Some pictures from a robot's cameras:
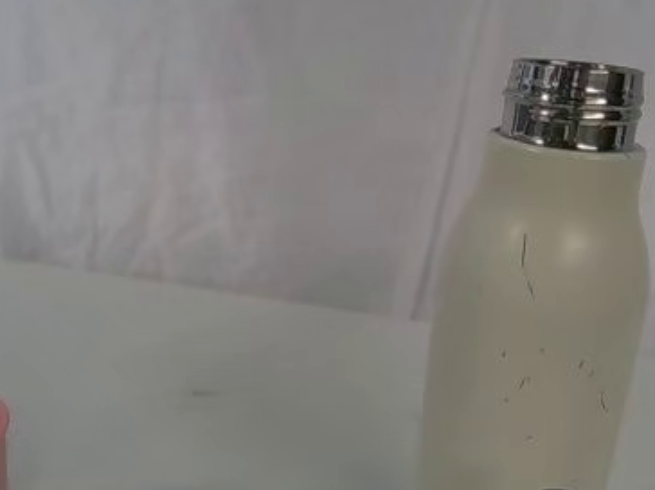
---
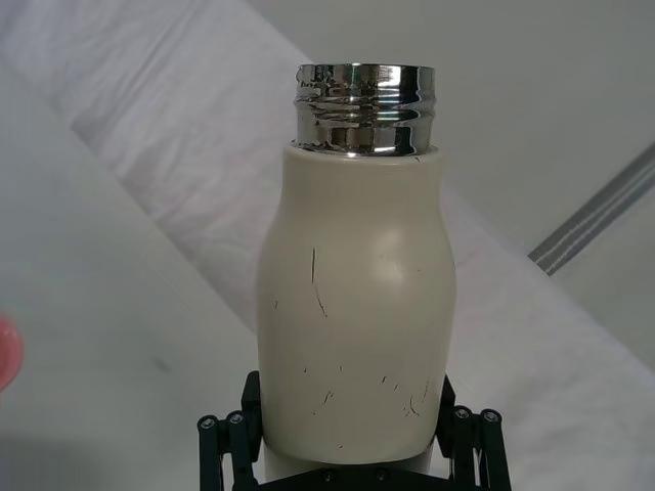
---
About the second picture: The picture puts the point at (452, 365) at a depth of 20.4 in.
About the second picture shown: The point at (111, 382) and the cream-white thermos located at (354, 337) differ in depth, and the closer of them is the cream-white thermos located at (354, 337).
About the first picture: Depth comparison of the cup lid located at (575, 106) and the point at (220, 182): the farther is the point at (220, 182).
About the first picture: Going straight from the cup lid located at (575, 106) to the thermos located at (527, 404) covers 3.4 in.
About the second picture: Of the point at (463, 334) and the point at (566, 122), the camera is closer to the point at (463, 334).
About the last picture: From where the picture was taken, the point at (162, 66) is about 24.3 in away.
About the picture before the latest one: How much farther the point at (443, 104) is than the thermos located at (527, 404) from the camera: 14.9 in.
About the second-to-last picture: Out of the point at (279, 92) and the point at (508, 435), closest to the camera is the point at (508, 435).
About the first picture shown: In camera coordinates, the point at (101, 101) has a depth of 26.3 in.
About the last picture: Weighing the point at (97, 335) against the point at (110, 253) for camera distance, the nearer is the point at (97, 335).
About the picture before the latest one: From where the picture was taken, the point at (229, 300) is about 23.6 in away.
